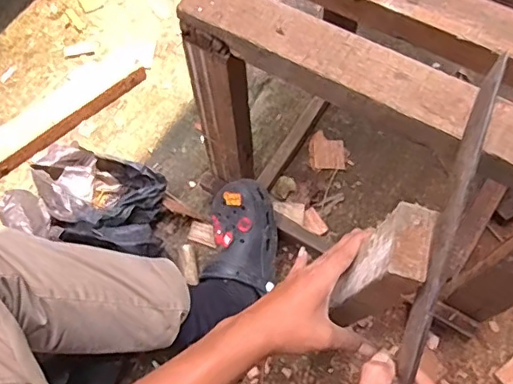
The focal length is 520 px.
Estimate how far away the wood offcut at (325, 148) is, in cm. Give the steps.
Endpoints: (321, 130), (321, 171)
Real size ≈ 7.3 cm
Size in pixels = 171 - 130 = 41 px
Distance = focal length × real size / size in pixels = 520 × 7.3 / 41 = 92.6 cm
